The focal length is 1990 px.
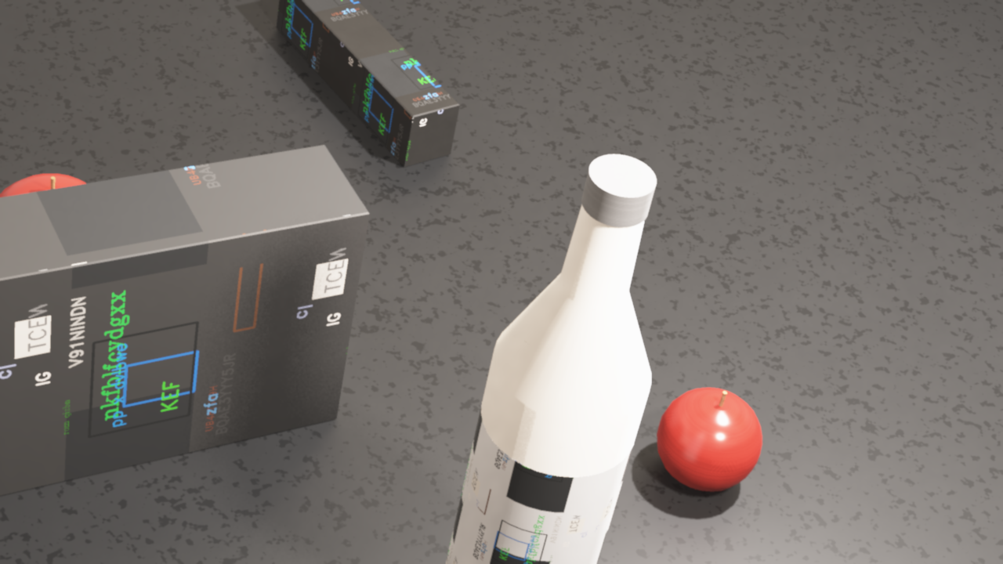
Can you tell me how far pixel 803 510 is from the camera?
3.800 ft

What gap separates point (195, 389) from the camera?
3.540ft

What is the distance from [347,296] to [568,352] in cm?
21.7

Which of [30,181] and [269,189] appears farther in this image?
[30,181]

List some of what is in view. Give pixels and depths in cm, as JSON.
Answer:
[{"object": "bottle", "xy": [563, 395], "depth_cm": 90.8}]

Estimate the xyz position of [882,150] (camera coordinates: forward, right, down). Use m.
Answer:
(1.452, 0.279, -0.096)

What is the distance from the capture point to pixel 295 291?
1064mm

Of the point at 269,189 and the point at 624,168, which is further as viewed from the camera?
the point at 269,189

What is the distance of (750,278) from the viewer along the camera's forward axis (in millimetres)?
1313

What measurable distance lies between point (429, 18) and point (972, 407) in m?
0.50

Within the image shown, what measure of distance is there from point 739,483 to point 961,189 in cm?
37.7

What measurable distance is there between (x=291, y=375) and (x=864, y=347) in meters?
0.39

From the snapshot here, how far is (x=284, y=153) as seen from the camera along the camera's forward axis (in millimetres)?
1076

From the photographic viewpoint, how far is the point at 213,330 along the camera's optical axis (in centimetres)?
105.5

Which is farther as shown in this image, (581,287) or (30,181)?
(30,181)

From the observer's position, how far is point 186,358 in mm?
1060

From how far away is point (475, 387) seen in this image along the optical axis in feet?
3.90

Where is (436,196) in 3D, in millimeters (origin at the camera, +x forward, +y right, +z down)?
(1323, -43, -57)
